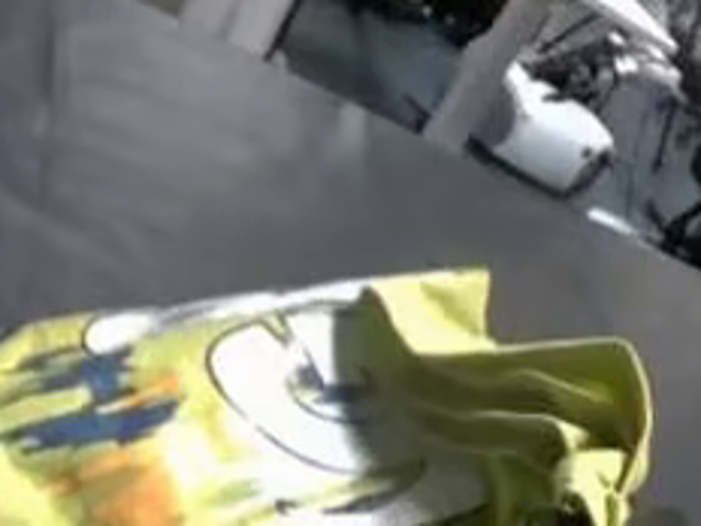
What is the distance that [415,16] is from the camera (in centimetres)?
380.9

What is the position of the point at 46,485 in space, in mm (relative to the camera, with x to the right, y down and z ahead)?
(-78, 59, 285)

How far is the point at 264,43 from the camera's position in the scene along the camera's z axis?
49.44 inches

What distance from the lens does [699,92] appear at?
166.5 centimetres

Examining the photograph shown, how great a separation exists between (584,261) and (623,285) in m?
0.031

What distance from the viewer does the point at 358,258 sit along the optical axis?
478 millimetres

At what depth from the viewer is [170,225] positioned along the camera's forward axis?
0.422 metres

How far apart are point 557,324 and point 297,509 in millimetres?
256

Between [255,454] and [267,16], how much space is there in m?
0.975

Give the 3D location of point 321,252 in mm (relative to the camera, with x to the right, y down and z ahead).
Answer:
(-11, -5, 467)

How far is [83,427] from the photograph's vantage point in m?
0.307

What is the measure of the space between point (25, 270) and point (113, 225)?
0.165ft

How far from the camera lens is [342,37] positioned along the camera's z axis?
322.1cm

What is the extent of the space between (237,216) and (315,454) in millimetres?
149

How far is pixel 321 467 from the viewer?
0.329m

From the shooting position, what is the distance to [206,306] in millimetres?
385

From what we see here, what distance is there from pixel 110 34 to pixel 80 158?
0.117 metres

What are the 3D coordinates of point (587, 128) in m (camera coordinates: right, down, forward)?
(0.717, -0.408, 2.946)
